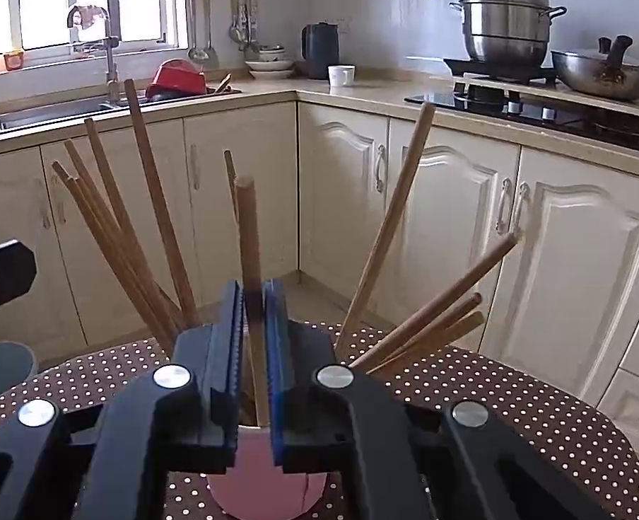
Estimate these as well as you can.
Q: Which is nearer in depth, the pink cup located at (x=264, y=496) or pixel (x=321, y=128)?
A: the pink cup located at (x=264, y=496)
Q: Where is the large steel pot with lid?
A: The steel pot is on the stove.
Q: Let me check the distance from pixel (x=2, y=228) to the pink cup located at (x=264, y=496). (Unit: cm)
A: 113 cm
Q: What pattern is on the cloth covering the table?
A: White polka dots
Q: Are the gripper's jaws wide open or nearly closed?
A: Nearly closed
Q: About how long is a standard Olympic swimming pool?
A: An Olympic swimming pool is about 50 metres long.
